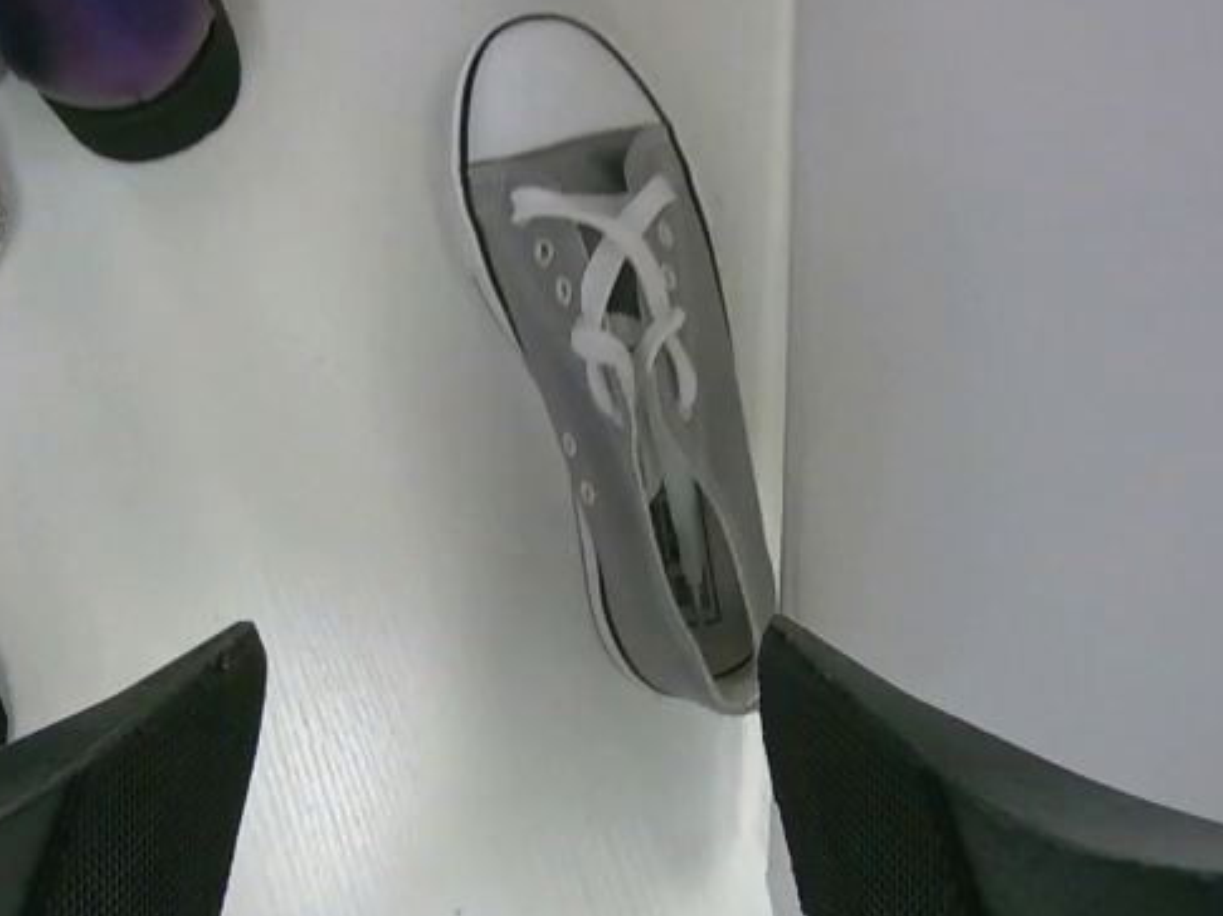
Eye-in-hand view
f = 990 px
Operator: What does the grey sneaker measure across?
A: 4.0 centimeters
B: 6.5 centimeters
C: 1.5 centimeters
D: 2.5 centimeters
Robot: B
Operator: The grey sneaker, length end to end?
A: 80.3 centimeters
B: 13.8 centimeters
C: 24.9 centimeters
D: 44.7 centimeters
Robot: C
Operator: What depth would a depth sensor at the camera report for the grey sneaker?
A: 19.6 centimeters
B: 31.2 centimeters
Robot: B
